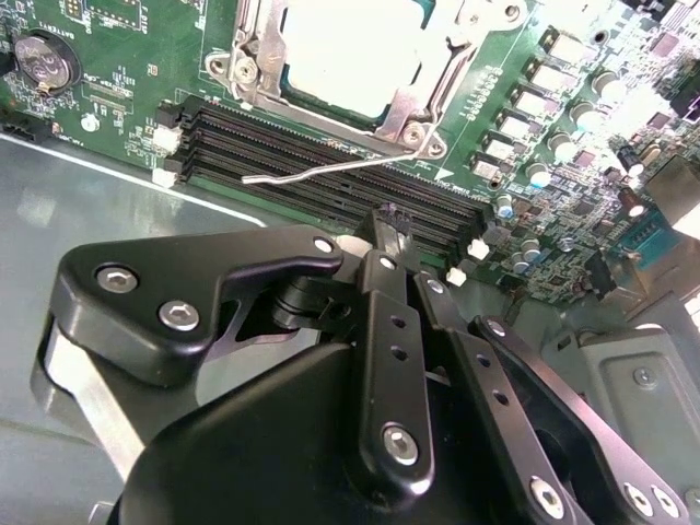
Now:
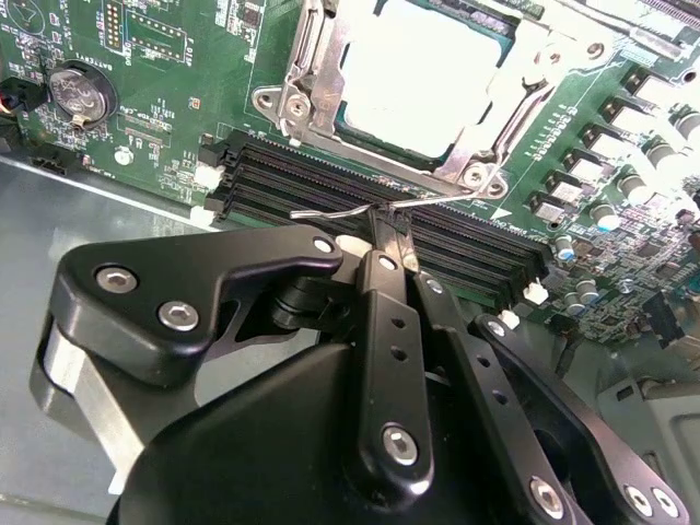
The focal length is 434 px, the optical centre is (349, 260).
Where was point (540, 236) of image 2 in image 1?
[482, 196]
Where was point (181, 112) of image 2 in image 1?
[140, 78]
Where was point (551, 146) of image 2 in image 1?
[483, 106]
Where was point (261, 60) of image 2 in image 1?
[211, 27]
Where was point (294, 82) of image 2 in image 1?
[241, 47]
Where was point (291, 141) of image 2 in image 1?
[243, 105]
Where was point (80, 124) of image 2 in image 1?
[46, 90]
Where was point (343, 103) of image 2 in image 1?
[286, 66]
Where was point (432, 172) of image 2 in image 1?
[373, 132]
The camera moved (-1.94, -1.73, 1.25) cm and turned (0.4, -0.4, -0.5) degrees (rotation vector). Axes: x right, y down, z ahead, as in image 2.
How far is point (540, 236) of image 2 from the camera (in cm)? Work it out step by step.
Same point in image 1: (482, 196)
Lens distortion: small
Without the rotation = (482, 196) rotated by (-0.4, 0.4, 0.5) degrees = (486, 200)
Shift in x = 486 - 540 = -54 px
Pixels from centre = 486 - 349 = 137 px
Depth = (focal length * move right - pixels from centre * move ahead) / shift = (434 * (-1.94) - 137 * 1.25) / (-54) = (-841.96 - 171.25) / (-54) = -1013.21 / (-54) = 18.8 cm
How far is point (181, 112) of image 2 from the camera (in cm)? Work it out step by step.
Same point in image 1: (140, 78)
Lens distortion: small
Without the rotation = (140, 78) rotated by (-0.4, 0.4, 0.5) degrees = (146, 80)
Shift in x = 146 - 181 = -35 px
Pixels from centre = 146 - 349 = -203 px
Depth = (focal length * move right - pixels from centre * move ahead) / shift = (434 * (-1.94) - (-203) * 1.25) / (-35) = (-841.96 - (-253.75)) / (-35) = -588.21 / (-35) = 16.8 cm
